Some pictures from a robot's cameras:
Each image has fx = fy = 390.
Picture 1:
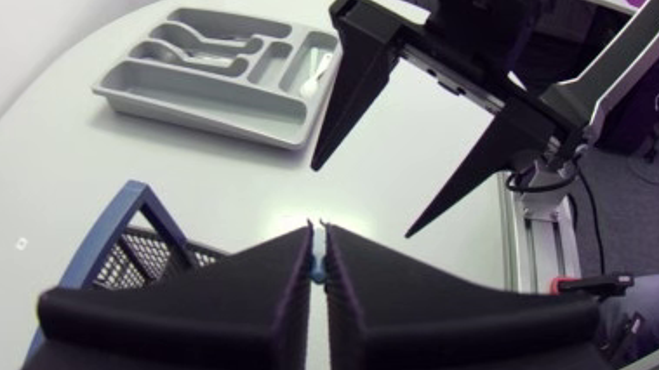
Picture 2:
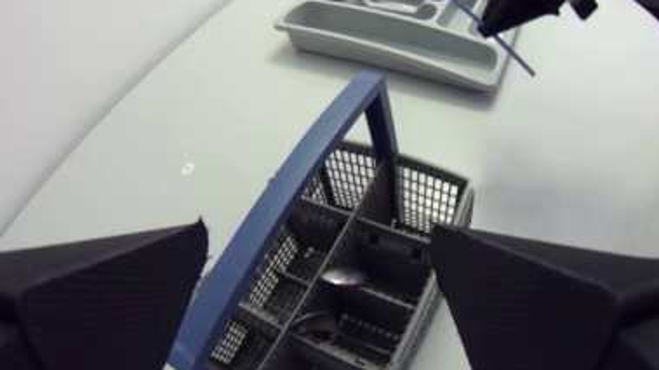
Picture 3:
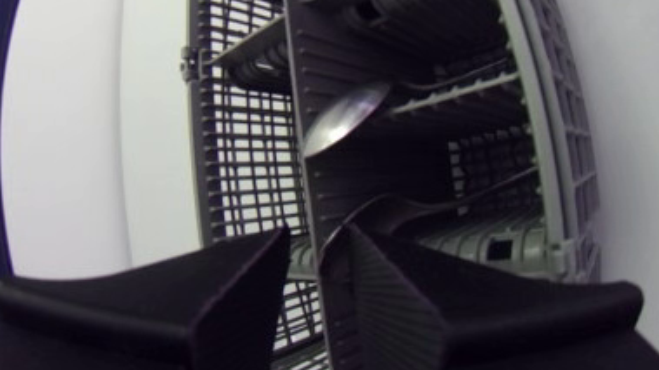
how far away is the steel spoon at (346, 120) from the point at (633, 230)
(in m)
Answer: Close to 0.15 m.
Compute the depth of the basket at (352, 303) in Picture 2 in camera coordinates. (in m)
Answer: It's 0.31 m away.
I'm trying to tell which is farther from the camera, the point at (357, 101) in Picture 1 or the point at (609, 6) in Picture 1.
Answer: The point at (609, 6) in Picture 1, by depth.
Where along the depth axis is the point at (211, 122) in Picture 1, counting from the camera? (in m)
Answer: The point at (211, 122) in Picture 1 sits about 0.52 m away.
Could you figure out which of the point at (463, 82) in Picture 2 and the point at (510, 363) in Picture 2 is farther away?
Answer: The point at (463, 82) in Picture 2 is the farther one.
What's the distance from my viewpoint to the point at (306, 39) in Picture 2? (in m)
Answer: It's 0.59 m away.
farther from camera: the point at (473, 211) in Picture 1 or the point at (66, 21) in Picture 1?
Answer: The point at (66, 21) in Picture 1, it's more distant.
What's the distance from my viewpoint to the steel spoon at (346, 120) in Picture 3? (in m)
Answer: Roughly 0.12 m from the viewpoint.
